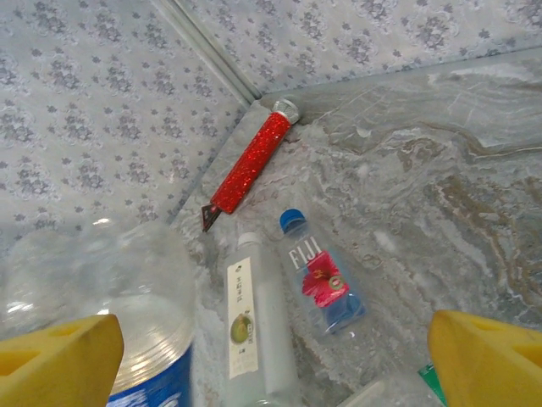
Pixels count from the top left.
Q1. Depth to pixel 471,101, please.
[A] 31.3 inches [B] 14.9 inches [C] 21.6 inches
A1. B

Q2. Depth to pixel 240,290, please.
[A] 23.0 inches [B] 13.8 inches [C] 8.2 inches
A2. B

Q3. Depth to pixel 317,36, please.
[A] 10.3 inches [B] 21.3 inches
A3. B

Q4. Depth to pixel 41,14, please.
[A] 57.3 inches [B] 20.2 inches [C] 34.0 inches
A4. B

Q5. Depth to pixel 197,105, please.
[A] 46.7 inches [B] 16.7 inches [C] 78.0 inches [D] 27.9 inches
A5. D

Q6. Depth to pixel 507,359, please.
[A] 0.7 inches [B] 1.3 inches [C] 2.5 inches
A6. C

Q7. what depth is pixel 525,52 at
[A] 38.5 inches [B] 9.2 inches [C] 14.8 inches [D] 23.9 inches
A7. C

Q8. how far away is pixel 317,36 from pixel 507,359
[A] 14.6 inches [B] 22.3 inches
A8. B

